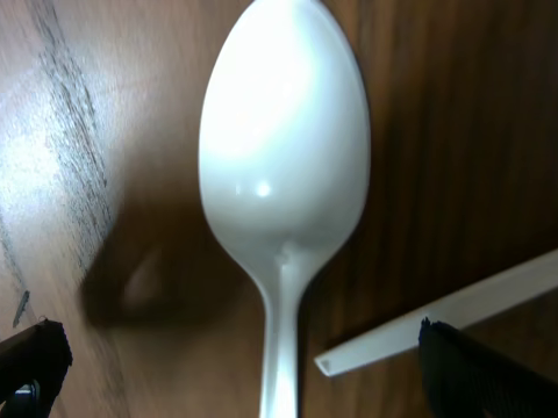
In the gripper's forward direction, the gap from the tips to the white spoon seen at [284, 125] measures 1 centimeter.
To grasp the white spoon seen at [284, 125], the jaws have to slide right.
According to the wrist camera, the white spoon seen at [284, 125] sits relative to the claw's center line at 5 centimeters up.
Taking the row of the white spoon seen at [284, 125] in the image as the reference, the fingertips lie below it.
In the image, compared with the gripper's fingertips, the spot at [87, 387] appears lower.
